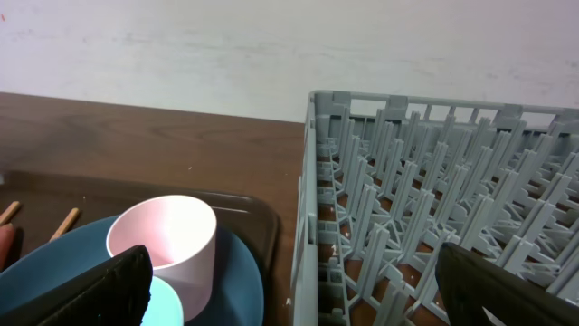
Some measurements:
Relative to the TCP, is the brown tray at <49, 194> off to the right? nope
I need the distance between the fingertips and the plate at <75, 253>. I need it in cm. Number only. 24.4
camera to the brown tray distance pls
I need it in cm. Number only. 37.0
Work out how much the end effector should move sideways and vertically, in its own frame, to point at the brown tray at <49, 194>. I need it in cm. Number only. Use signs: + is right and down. [-30.5, 12.0]
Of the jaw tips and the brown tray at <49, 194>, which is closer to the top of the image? the brown tray at <49, 194>
